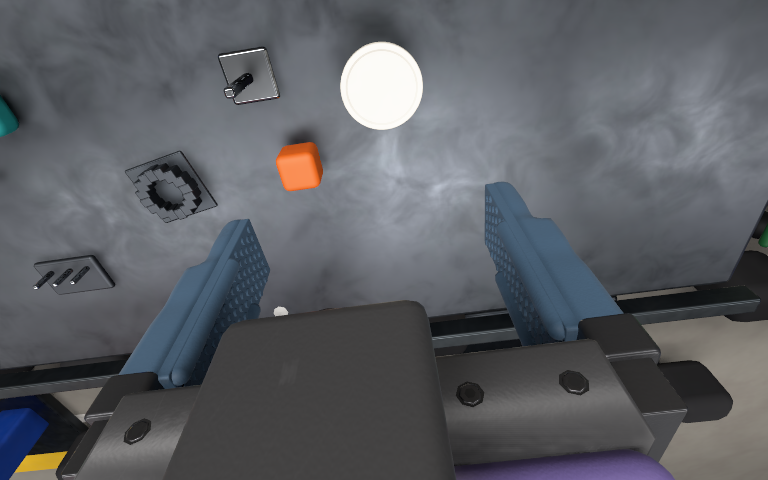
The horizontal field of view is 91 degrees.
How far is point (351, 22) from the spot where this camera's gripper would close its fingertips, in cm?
30.5

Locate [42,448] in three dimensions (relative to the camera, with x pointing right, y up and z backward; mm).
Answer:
(-2114, -1291, -2325)

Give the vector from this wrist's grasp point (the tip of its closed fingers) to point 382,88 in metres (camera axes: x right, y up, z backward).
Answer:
(0.004, 0.143, -0.208)

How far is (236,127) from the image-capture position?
1.418ft

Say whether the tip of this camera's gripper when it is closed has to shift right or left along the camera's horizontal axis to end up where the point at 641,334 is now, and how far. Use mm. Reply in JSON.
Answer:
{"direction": "right", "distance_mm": 60}

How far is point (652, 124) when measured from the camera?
0.442 m

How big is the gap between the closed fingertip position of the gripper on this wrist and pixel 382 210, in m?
0.344

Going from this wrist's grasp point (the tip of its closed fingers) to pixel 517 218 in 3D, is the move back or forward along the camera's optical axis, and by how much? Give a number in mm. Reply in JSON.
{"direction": "back", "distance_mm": 35}

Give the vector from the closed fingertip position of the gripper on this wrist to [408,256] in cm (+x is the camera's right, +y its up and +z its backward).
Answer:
(4.1, -2.8, -38.7)

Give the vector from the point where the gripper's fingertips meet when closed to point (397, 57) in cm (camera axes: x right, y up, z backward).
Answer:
(1.8, 16.6, -19.2)

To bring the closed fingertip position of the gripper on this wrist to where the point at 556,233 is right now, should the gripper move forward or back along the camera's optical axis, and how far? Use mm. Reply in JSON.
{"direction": "back", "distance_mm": 44}

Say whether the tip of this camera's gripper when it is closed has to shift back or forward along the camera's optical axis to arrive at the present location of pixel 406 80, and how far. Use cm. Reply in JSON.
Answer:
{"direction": "forward", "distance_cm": 20.4}

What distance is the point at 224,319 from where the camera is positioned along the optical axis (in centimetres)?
12.1

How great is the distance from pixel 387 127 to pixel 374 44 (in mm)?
77

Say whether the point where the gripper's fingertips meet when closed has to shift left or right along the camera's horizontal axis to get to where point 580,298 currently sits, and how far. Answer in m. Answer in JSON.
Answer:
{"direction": "right", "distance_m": 0.053}

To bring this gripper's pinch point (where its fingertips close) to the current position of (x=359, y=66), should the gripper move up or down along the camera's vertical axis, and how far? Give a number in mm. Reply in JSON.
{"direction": "up", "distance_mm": 159}

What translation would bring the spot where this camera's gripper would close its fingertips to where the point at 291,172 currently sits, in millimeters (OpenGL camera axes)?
(-97, 71, -260)

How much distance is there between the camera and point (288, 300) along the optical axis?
0.589 meters

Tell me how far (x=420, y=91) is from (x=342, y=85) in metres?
0.076

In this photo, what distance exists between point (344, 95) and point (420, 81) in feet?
0.245
